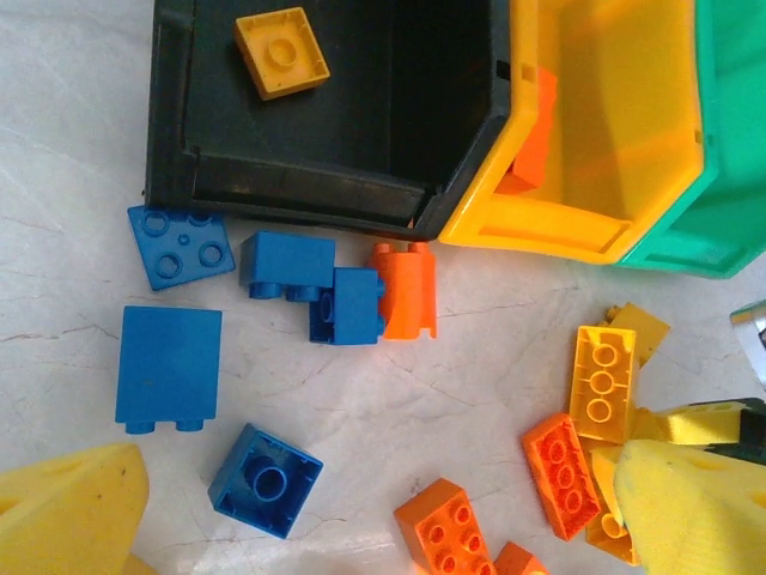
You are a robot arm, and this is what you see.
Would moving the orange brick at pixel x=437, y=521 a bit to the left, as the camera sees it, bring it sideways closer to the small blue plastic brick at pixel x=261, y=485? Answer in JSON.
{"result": "yes"}
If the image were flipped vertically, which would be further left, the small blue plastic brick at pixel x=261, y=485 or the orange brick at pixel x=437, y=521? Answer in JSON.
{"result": "the small blue plastic brick"}
